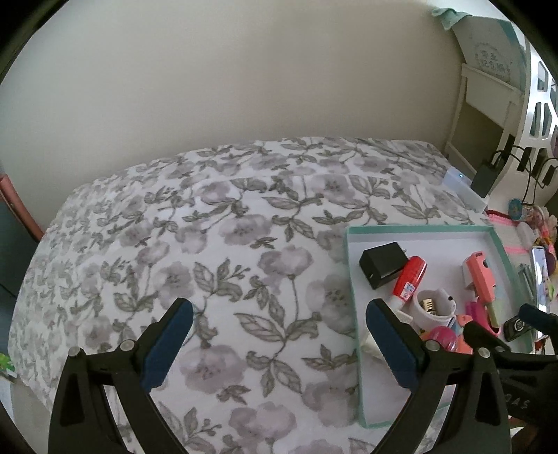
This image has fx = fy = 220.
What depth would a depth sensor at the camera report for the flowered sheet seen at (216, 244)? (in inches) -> 11.9 inches
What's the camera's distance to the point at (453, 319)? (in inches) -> 6.3 inches
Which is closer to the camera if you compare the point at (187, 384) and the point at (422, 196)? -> the point at (187, 384)
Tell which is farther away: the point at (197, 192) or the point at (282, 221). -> the point at (197, 192)
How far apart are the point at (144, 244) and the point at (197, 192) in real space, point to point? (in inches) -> 5.5 inches
